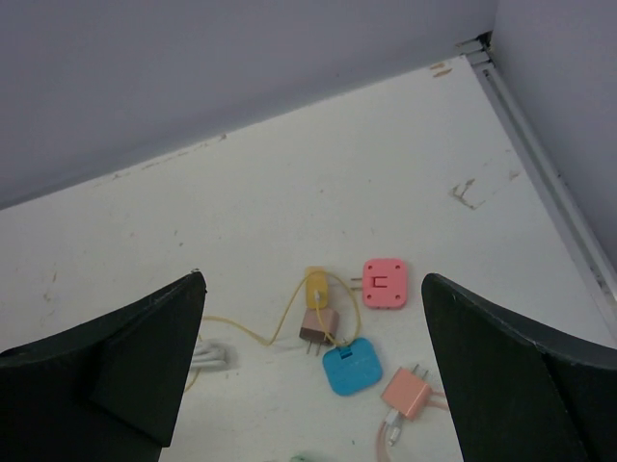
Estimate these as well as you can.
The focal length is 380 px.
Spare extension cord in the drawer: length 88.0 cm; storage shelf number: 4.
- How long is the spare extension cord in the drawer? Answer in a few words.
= 88.0 cm
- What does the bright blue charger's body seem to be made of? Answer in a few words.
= Hard, smooth plastic
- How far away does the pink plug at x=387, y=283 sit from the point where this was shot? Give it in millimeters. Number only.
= 487
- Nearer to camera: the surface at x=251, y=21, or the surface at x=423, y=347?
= surface at x=423, y=347
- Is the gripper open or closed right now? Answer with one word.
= Open
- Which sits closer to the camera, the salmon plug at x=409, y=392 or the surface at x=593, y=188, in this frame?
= salmon plug at x=409, y=392
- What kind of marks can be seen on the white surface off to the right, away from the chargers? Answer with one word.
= Scuffs
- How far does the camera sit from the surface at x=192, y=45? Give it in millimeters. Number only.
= 585
